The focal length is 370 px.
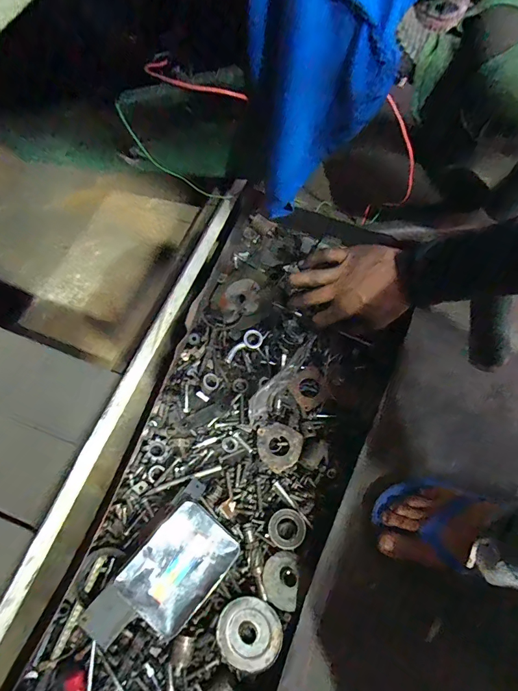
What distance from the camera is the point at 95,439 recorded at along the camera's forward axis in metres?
0.380

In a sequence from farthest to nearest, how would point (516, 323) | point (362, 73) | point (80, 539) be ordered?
1. point (516, 323)
2. point (80, 539)
3. point (362, 73)

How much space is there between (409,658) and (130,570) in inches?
15.94

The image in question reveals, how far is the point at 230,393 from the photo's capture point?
53.9cm

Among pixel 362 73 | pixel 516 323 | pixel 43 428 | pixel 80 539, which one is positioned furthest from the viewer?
pixel 516 323

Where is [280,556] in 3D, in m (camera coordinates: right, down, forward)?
(0.025, 0.255, 0.429)

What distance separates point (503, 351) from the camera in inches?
22.65

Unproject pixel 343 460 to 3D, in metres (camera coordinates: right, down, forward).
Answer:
(0.115, 0.160, 0.502)

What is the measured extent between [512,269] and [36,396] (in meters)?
0.517

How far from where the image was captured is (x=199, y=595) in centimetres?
40.6

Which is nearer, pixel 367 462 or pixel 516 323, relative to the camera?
pixel 367 462

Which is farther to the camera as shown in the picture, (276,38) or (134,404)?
(134,404)

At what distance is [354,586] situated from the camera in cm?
53.2

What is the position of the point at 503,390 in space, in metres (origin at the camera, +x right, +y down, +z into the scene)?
(0.376, 0.072, 0.575)

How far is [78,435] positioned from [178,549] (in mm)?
176

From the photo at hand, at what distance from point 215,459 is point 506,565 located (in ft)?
1.093

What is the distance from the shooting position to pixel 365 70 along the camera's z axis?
1.031 feet

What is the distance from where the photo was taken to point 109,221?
2.245 ft

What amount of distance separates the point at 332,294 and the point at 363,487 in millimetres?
260

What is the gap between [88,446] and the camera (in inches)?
14.79

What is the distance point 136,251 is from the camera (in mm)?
669

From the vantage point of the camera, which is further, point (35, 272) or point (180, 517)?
point (35, 272)

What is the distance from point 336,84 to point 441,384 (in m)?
0.421
